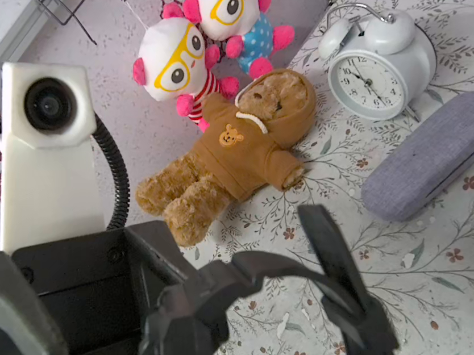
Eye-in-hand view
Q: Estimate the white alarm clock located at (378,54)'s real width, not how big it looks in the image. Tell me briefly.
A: 13.0 cm, roughly.
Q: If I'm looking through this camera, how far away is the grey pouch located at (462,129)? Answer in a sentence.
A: I'd estimate 38.7 cm.
